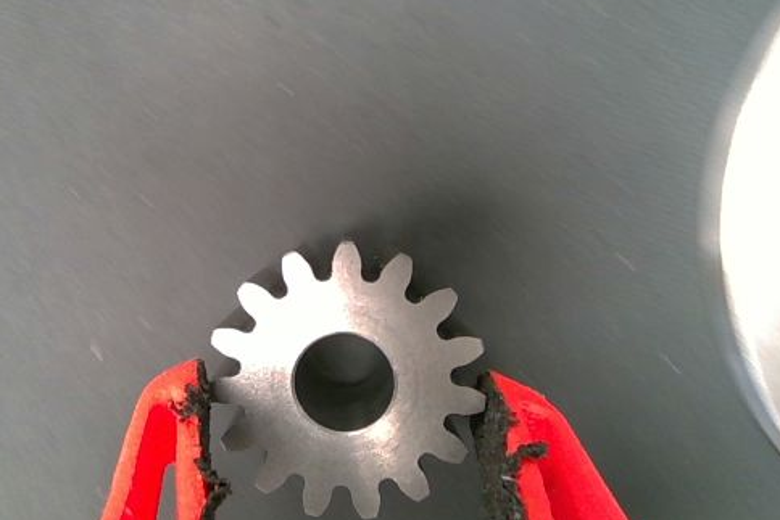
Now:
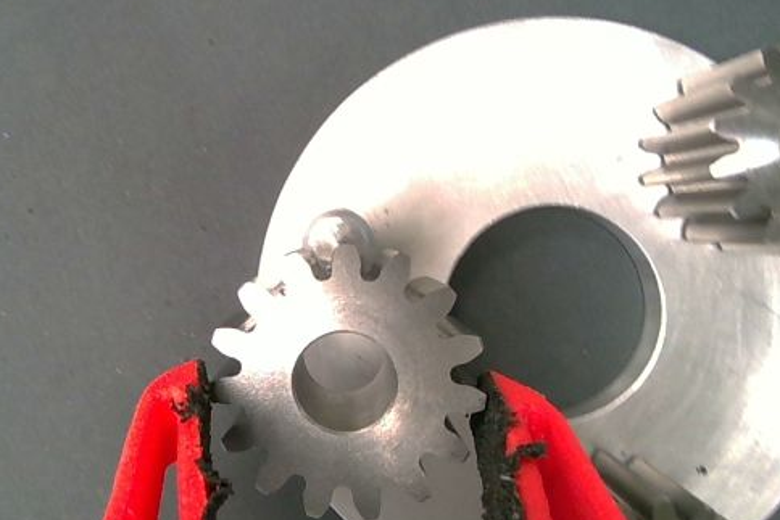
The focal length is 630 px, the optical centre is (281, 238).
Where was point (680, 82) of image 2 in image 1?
out of view
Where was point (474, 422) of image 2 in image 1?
on the gripper
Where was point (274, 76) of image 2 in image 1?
out of view
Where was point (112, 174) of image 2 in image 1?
out of view
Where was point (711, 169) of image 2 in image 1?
out of view
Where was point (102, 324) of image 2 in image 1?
[472, 181]
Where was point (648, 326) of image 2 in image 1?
out of view
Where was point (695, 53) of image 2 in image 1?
out of view
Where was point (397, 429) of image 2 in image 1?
moved
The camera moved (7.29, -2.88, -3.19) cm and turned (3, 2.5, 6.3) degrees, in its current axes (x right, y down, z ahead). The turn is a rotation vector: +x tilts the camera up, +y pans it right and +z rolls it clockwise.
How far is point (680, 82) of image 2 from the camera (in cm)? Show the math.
In image 1: out of view, so can't triangulate
Depth by eye ≈ 13.7 cm
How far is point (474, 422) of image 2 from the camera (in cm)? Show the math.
In image 1: it moves with the camera, so can't triangulate
Depth by eye ≈ 9.2 cm
